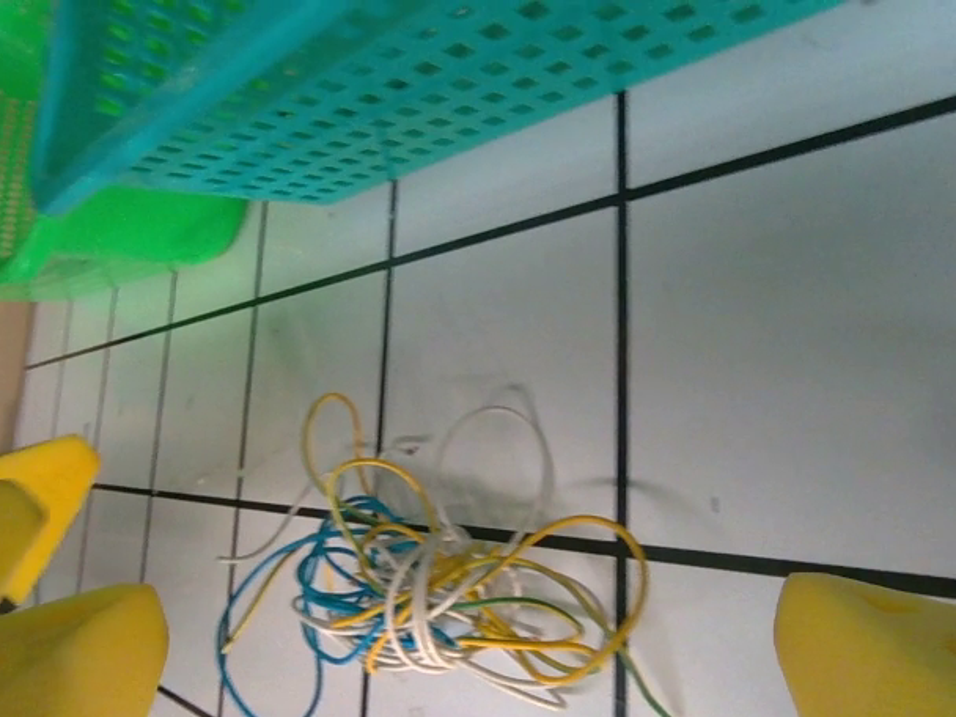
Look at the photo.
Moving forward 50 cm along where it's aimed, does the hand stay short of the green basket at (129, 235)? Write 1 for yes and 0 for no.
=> 0
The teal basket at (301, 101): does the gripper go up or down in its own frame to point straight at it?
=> Up
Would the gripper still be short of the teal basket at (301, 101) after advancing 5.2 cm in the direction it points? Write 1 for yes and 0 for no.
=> 1
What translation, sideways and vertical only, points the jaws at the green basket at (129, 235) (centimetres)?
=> Left: 15.2 cm, up: 0.7 cm
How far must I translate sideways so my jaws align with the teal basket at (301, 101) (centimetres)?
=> Left: 4.3 cm
